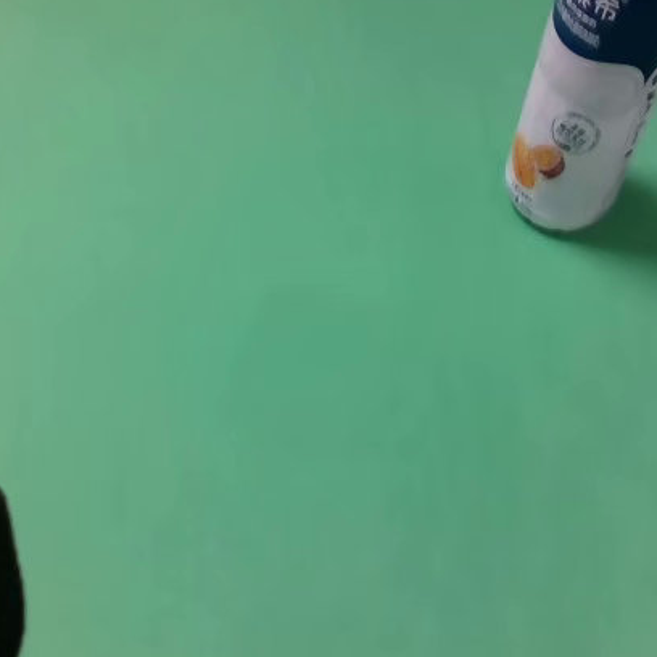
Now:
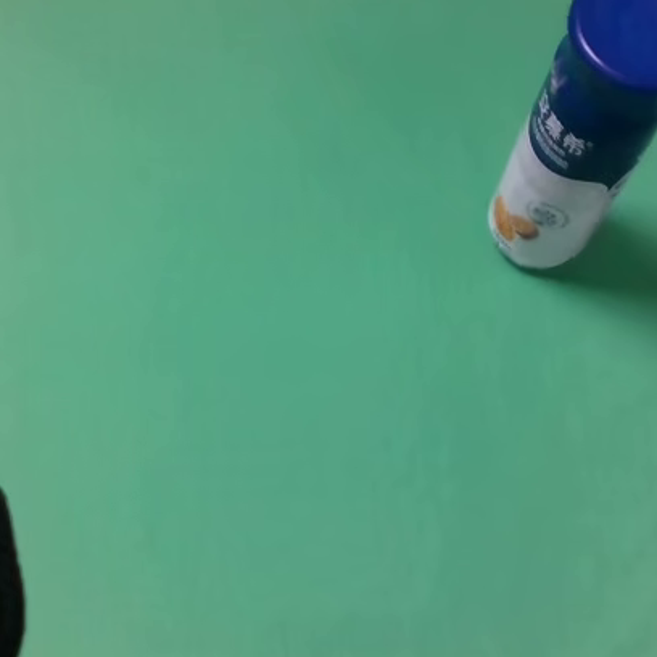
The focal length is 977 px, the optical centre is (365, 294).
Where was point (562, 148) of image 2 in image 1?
[594, 17]
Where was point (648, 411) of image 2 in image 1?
out of view
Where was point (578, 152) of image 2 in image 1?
[612, 15]
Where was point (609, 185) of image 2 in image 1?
[646, 75]
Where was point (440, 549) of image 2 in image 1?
[464, 532]
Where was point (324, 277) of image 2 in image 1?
[323, 238]
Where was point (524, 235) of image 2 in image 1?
[547, 174]
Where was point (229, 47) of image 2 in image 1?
[223, 22]
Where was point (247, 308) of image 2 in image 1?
[235, 267]
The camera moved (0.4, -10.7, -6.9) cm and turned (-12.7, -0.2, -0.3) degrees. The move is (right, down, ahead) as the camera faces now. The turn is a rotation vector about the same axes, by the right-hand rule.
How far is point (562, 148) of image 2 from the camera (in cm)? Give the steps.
In image 1: (594, 17)
Lens distortion: small
With the camera's turn undone = (594, 17) rotated by (12.7, 0.2, 0.3) degrees = (622, -236)
Disparity in y = -236 - 148 = -384 px
Pixels from centre = -236 - 294 = -530 px
Depth = (focal length · move down - pixels from centre · move ahead) / disparity = (977 · (-10.7) - (-530) · (-6.9)) / (-384) = (-10453.9 - 3657) / (-384) = -14110.9 / (-384) = 36.7 cm
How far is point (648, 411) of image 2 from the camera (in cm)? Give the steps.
In image 1: out of view, so can't triangulate
Estimated depth ≈ 46.3 cm
